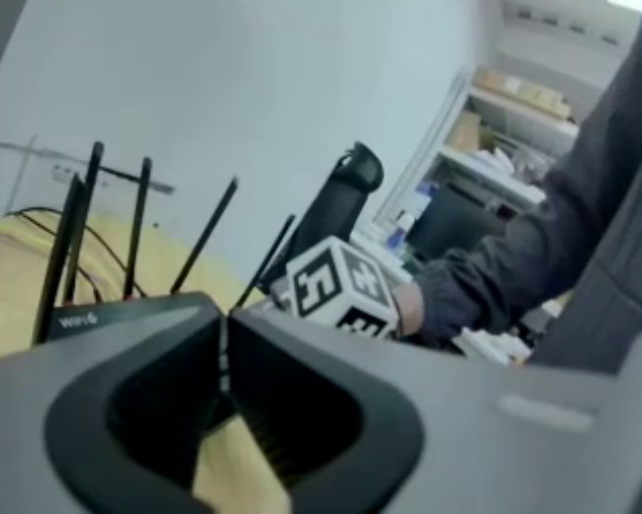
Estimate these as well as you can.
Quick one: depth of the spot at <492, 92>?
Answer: Approximately 154.3 centimeters.
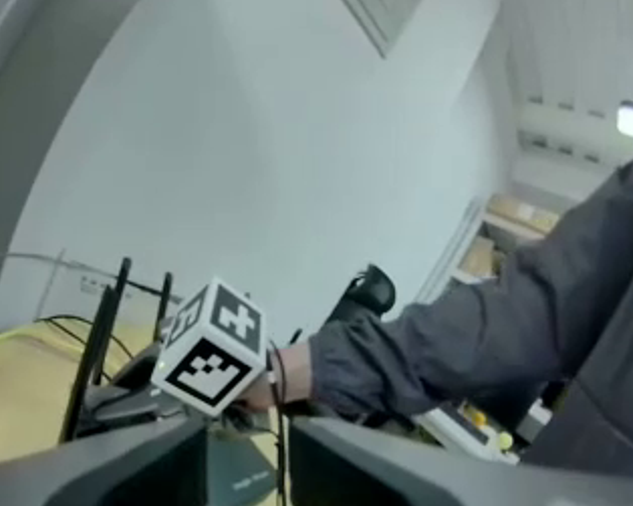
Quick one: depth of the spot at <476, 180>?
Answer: Approximately 176.5 centimeters.
